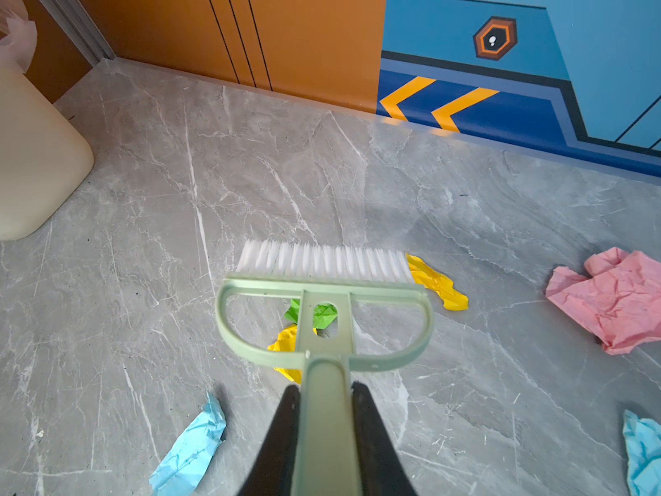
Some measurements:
In this picture, how far from the camera is the yellow scrap seen at (436,283)?
(1) 0.310 m
(2) 0.065 m
(3) 0.142 m

(1)

Can you tell if the spot at pixel (419,86) is closer to the camera than the brush seen at (326,292)?
(1) Yes
(2) No

(2)

Who's closer to the camera, the spot at pixel (563,320) or the spot at pixel (310,459)?
(1) the spot at pixel (563,320)
(2) the spot at pixel (310,459)

(2)

How long would a straight line from the spot at pixel (282,325) to the yellow scrap seen at (436,283) be?
(1) 0.176 m
(2) 0.295 m

(1)

